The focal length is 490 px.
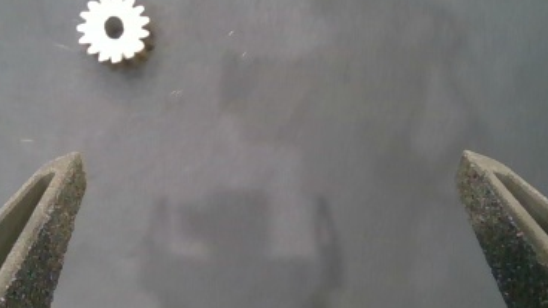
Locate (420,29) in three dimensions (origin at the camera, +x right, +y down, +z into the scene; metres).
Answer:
(0.095, -0.082, 0.336)

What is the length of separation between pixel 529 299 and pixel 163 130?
256 millimetres

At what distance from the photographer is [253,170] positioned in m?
0.322

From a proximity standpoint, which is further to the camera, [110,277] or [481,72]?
[481,72]

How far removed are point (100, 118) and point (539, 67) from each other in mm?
293

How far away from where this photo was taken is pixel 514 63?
34.0 centimetres

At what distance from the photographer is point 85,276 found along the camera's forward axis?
30.8 cm

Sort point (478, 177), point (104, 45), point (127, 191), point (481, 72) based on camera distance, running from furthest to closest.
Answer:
1. point (481, 72)
2. point (127, 191)
3. point (104, 45)
4. point (478, 177)

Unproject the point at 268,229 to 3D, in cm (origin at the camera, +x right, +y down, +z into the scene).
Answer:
(-0.4, 5.1, 32.0)

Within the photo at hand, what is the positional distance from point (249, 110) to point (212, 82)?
0.101 feet

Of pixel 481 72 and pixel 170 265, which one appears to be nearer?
pixel 170 265

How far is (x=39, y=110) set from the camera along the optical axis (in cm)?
31.0

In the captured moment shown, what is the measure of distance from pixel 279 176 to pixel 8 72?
193 millimetres

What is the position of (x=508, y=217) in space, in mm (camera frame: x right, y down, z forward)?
(49, 14, 106)

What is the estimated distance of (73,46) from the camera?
12.38 inches

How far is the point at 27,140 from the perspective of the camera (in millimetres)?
308

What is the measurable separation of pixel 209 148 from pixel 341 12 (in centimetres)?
12.5

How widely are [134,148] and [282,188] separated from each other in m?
0.101

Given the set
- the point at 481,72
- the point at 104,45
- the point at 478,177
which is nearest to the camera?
the point at 478,177

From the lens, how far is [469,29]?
1.112 feet

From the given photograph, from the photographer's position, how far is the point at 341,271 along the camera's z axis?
1.061 ft

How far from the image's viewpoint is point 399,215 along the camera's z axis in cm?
32.9

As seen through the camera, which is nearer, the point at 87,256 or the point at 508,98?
the point at 87,256
